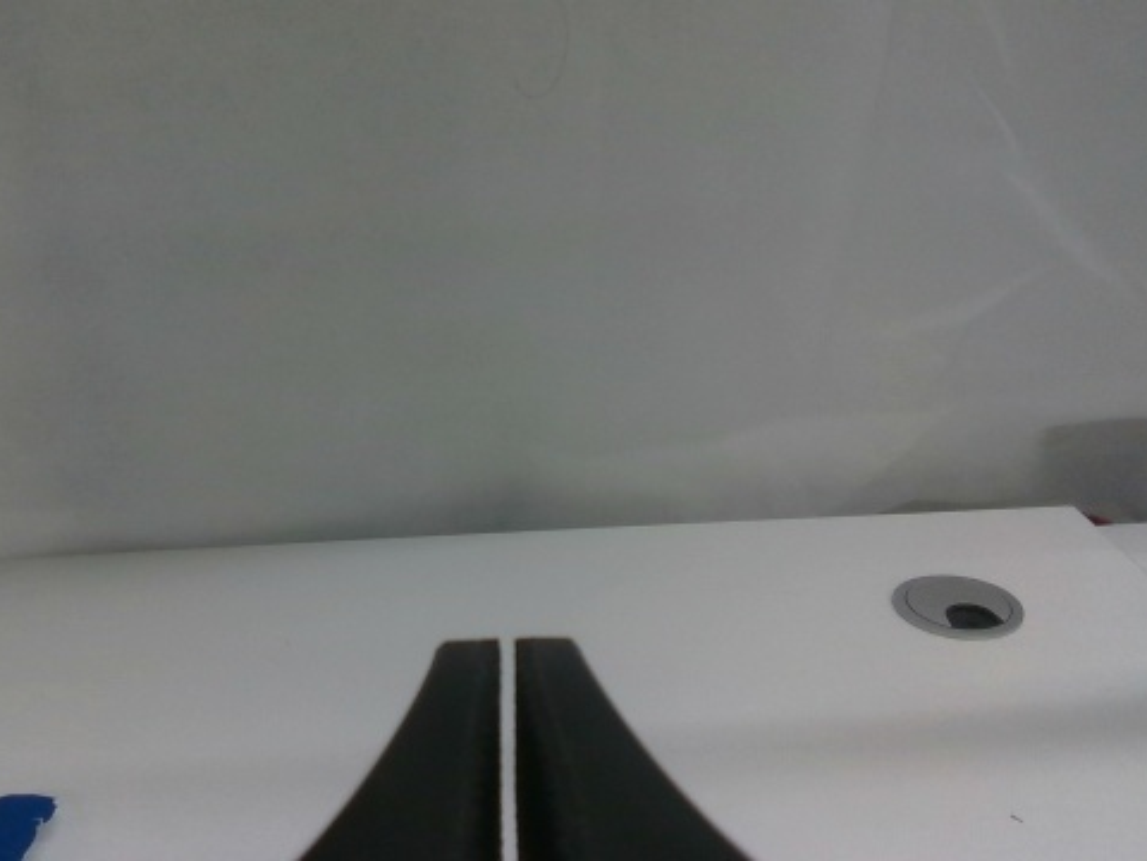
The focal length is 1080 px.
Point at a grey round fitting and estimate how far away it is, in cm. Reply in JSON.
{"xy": [961, 608], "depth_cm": 50.6}
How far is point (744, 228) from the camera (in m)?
0.566
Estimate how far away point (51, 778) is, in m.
0.418
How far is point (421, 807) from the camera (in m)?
0.082
